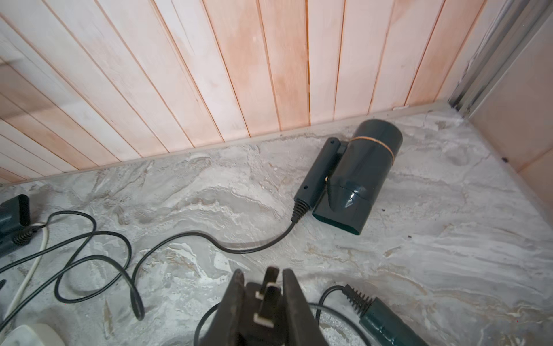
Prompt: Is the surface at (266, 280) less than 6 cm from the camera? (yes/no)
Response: No.

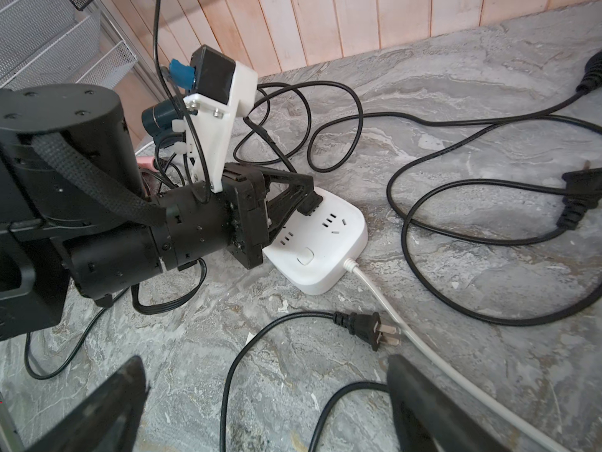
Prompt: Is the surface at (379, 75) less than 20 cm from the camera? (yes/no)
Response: No.

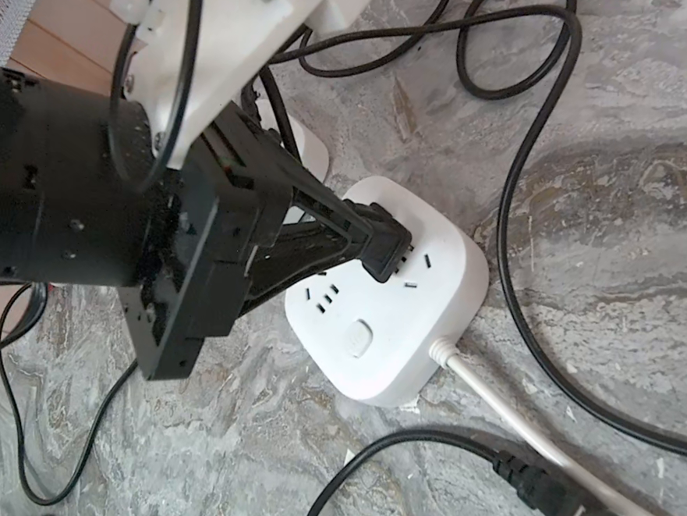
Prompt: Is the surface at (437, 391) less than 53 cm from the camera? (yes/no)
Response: Yes.

